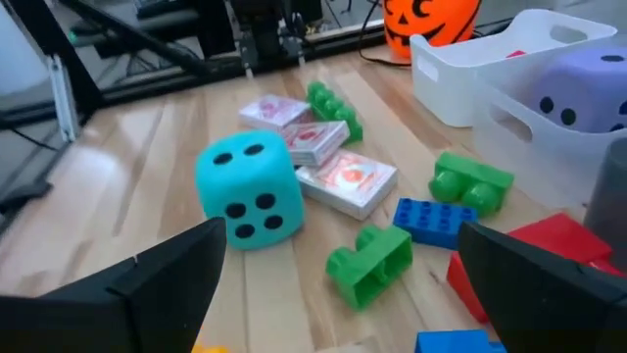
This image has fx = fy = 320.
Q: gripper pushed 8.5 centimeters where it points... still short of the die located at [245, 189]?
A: Yes
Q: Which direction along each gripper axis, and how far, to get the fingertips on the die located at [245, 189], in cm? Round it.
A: Left 7 centimeters; down 4 centimeters; forward 14 centimeters
